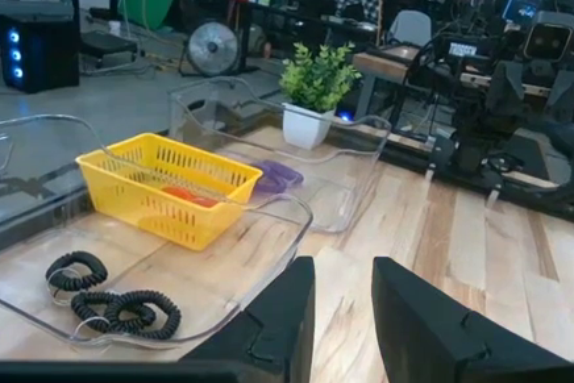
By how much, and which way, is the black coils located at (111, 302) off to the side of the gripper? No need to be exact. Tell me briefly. 0.15 m left, more or less.
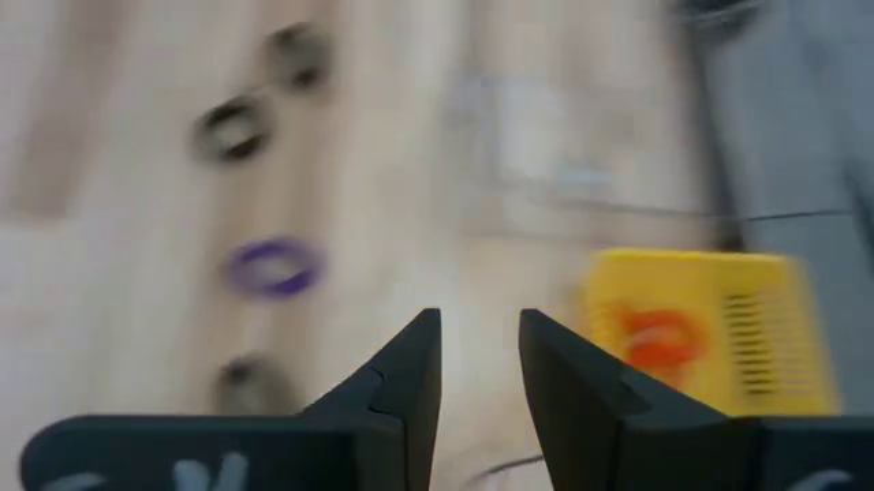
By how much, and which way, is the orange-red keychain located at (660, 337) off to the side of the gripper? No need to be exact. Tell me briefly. 0.15 m right, more or less.
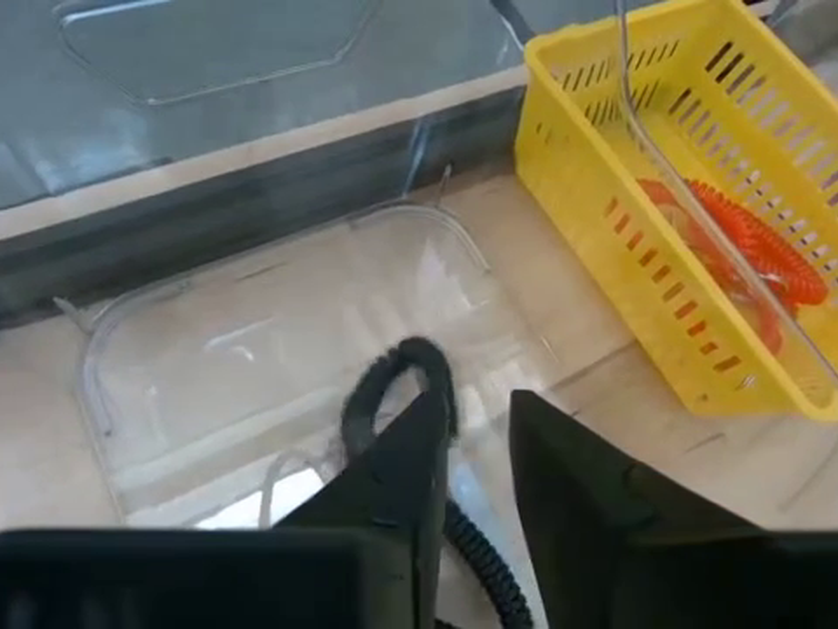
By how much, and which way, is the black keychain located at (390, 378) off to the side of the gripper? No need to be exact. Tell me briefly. 0.02 m left, more or less.
